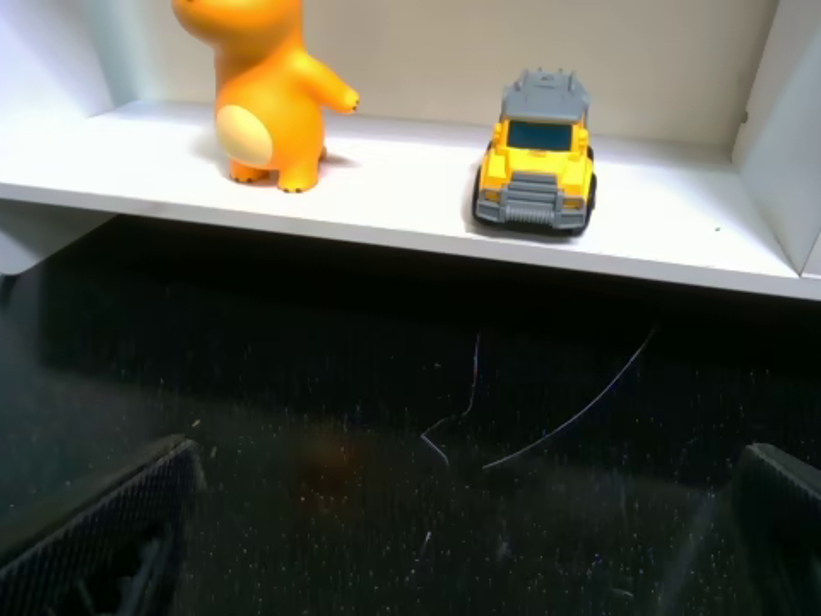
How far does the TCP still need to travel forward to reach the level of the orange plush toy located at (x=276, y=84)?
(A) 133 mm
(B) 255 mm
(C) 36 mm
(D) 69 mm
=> B
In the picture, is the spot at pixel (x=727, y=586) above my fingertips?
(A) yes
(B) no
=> B
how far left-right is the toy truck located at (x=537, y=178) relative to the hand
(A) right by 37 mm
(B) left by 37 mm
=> A
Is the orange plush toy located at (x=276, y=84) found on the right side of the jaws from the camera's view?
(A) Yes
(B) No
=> B
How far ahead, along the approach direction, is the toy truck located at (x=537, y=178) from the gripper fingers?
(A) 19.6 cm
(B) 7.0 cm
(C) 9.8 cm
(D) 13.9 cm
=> A
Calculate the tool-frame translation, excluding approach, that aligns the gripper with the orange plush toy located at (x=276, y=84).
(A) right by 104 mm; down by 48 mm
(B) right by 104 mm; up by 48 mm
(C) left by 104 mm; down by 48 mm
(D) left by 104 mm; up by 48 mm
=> D
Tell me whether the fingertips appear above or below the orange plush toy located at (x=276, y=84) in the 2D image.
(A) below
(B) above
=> A
